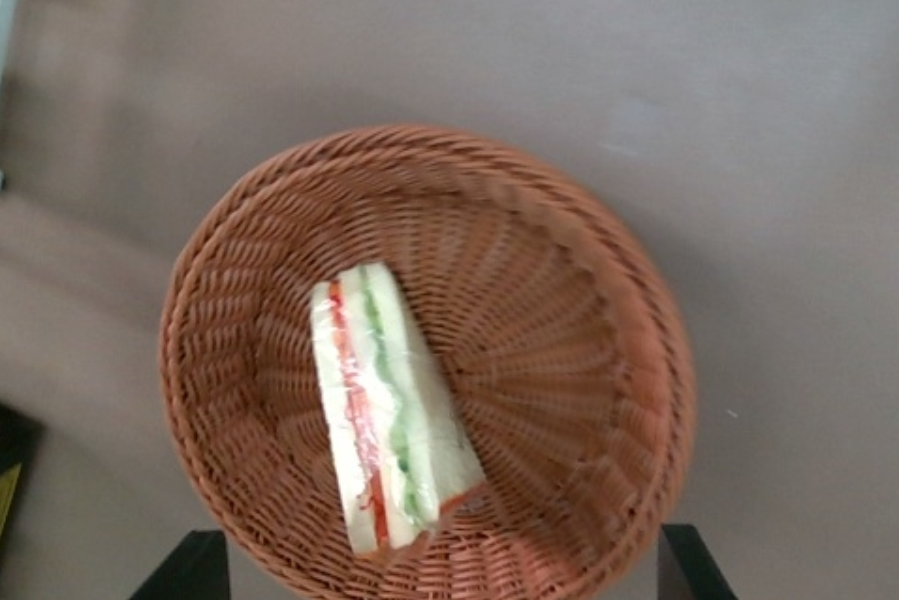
The sandwich vs the basket at (621,356): smaller in real life is the sandwich.
With respect to the basket at (621,356), the sandwich is positioned to the left in the frame.
